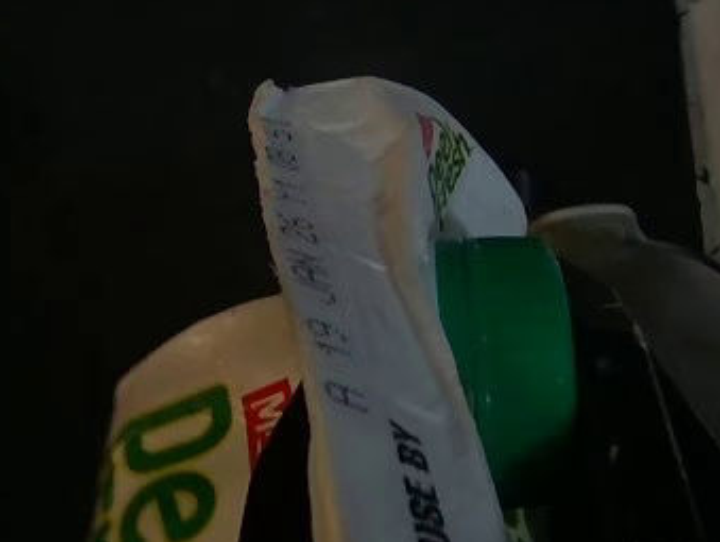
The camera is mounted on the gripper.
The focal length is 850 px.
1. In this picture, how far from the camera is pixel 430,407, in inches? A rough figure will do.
3 in
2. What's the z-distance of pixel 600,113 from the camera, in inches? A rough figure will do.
21 in
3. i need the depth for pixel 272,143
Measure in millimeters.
91 mm
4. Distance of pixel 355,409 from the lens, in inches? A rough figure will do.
3 in
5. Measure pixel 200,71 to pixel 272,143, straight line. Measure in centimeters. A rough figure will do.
47 cm
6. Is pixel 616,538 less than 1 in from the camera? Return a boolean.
False
